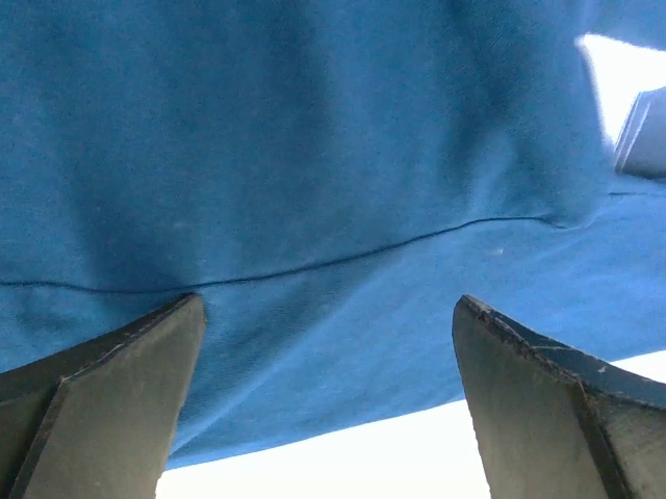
From where the picture was taken, the point at (x=225, y=185) is about 13 cm away.
From where the picture was taken, the point at (x=94, y=199) is about 12 cm away.
From where the picture was taken, the point at (x=409, y=88) is about 14 cm away.
From where the picture was taken, the point at (x=196, y=169) is about 13 cm away.
From where the picture was taken, the point at (x=417, y=384) is about 22 cm away.
From where the picture was taken, the point at (x=443, y=447) is about 26 cm away.
Taking depth into account, the point at (x=258, y=478) and the point at (x=409, y=88) are 18 cm apart.
